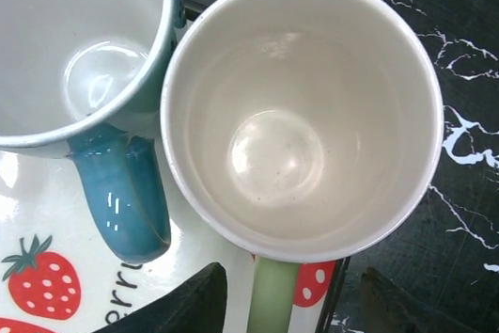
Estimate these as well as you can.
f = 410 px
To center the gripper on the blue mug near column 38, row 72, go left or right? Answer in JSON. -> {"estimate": "left"}
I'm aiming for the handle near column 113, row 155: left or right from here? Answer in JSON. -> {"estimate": "left"}
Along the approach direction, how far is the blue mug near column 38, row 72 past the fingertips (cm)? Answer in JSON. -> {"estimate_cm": 8.4}
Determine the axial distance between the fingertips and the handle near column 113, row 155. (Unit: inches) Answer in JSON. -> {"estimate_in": 0.4}
